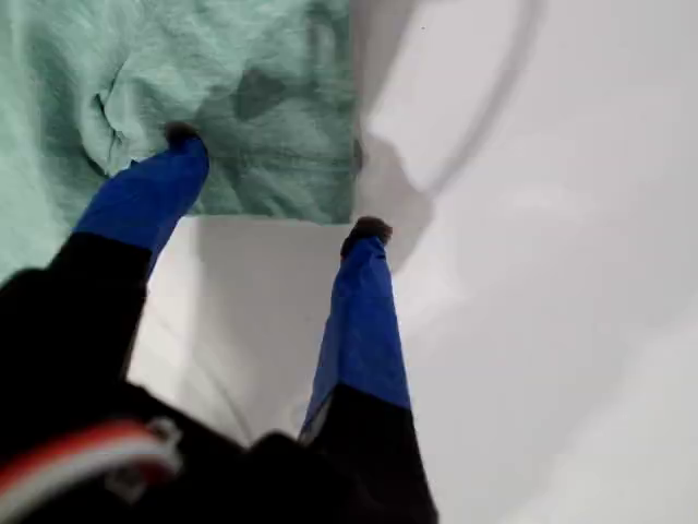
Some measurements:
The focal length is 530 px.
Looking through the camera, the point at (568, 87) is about 18.0 centimeters away.
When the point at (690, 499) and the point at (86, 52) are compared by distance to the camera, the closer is the point at (86, 52).
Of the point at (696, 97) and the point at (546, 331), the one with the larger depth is the point at (546, 331).
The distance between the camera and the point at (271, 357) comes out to 25.0 centimeters.
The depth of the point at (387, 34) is 18.2 centimeters.
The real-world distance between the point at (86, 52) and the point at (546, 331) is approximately 20.6 centimeters.
